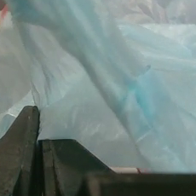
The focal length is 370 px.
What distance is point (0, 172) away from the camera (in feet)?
0.27

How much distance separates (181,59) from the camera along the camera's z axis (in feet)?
0.51

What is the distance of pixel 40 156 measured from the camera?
9.7 cm

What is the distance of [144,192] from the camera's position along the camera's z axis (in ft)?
0.11

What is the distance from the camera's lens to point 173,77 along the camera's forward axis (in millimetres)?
152

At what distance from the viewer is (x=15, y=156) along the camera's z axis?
0.300ft

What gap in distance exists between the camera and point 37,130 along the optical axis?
11.8 centimetres

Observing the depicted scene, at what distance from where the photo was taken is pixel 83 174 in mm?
83
